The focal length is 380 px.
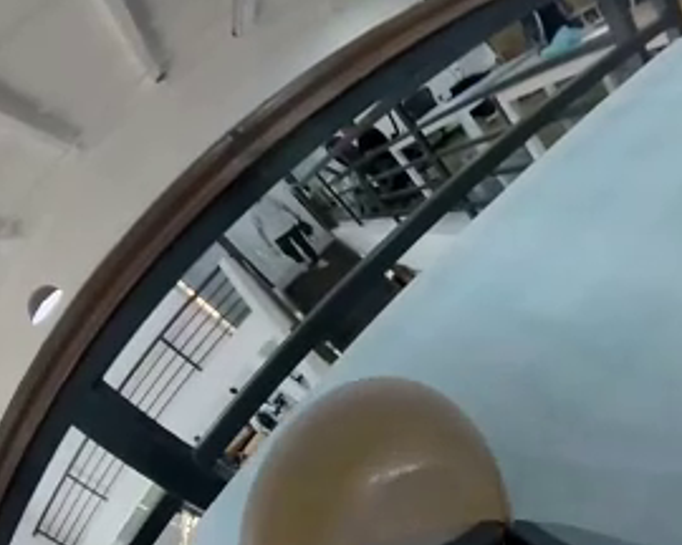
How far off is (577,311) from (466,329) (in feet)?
0.418

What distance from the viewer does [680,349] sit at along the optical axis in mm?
148

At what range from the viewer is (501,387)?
0.827ft

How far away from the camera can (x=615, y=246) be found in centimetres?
26.3

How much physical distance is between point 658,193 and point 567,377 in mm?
214

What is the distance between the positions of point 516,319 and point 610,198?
17.4 centimetres

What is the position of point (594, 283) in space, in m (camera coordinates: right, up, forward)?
(0.192, -0.003, 0.251)

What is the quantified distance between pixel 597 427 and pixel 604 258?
16.3cm

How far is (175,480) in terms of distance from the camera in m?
0.504

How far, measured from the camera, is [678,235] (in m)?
0.209

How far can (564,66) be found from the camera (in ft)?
3.388

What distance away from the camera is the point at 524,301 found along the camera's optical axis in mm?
312

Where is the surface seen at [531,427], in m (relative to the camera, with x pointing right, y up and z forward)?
(0.113, -0.096, 0.201)

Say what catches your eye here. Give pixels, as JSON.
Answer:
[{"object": "bowl", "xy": [362, 465]}]

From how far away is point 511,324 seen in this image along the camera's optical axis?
30.2cm
